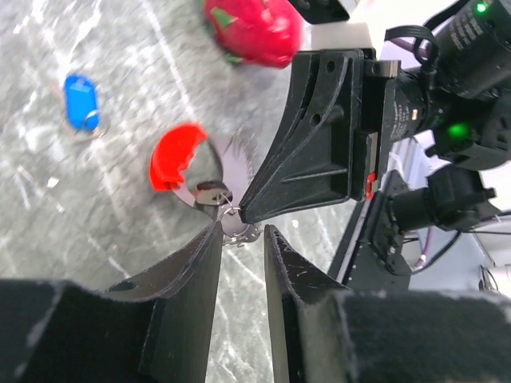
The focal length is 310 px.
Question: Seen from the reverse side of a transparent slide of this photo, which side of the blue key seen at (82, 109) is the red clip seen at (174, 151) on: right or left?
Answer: Left.

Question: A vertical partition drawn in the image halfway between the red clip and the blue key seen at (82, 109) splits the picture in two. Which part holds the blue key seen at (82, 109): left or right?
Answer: Left.

